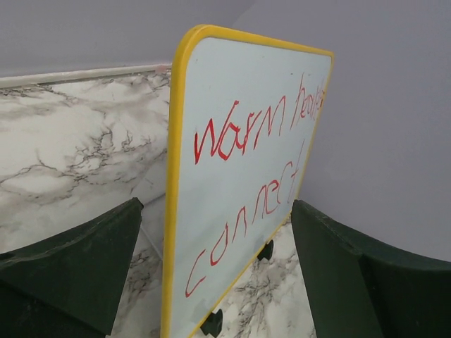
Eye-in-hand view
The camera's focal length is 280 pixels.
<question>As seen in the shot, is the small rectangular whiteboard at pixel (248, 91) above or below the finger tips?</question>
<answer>above</answer>
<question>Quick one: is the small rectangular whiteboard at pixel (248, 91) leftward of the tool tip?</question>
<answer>no</answer>
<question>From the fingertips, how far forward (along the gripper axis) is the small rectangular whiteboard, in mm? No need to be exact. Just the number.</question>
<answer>100</answer>
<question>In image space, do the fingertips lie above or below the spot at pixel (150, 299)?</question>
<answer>above</answer>
